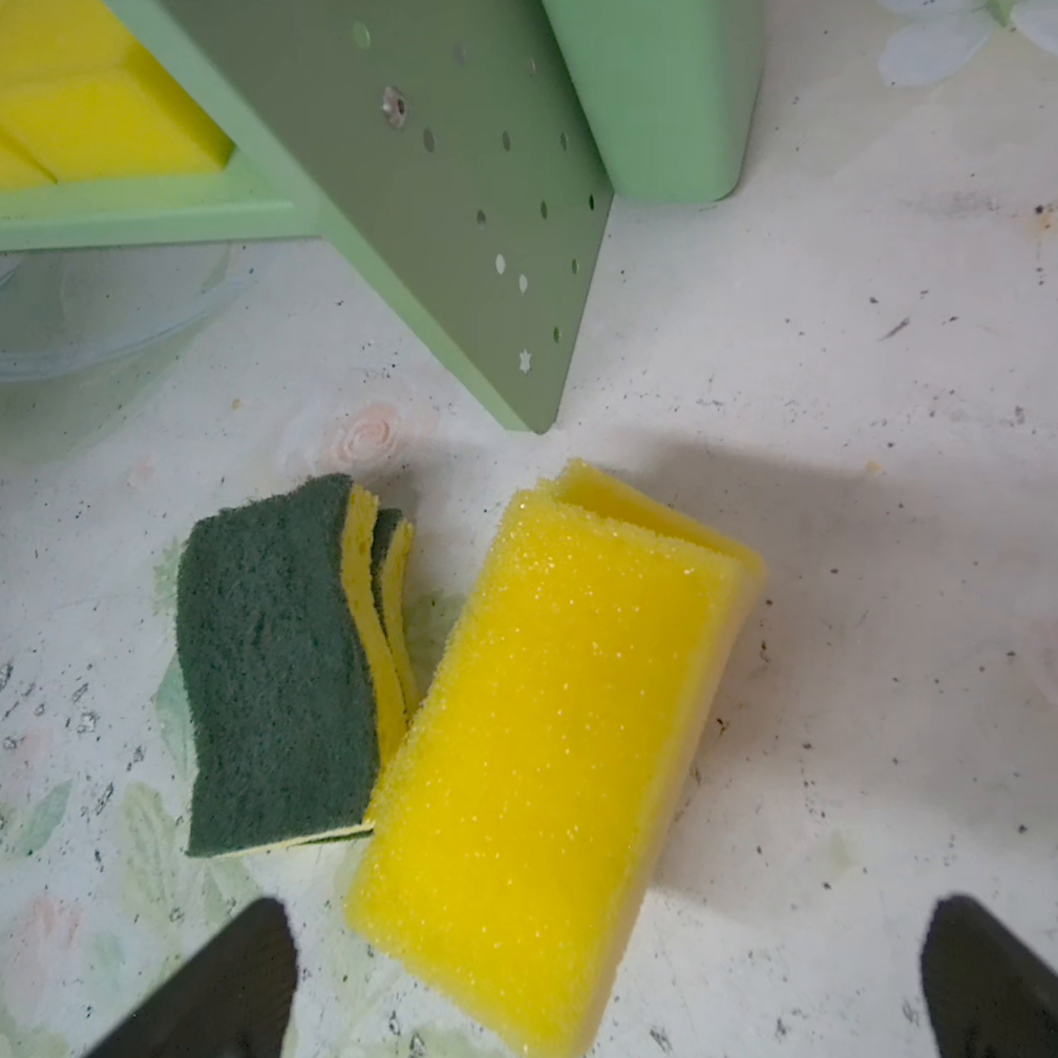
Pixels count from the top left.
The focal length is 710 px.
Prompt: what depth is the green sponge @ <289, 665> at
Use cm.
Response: 23.1

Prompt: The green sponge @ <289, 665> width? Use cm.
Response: 7.5

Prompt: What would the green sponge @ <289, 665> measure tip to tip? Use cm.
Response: 11.0

